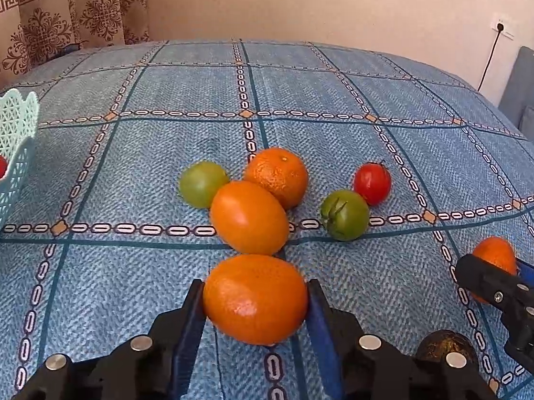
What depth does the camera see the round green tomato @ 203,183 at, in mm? roughly 162 mm
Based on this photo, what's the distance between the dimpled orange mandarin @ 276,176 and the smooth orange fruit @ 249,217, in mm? roughly 35 mm
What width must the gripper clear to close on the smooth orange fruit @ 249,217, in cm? roughly 4.3 cm
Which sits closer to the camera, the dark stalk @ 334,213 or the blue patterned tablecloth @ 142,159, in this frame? the dark stalk
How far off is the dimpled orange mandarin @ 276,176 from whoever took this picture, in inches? roughly 6.5 in
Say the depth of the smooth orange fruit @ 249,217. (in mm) roughly 144 mm
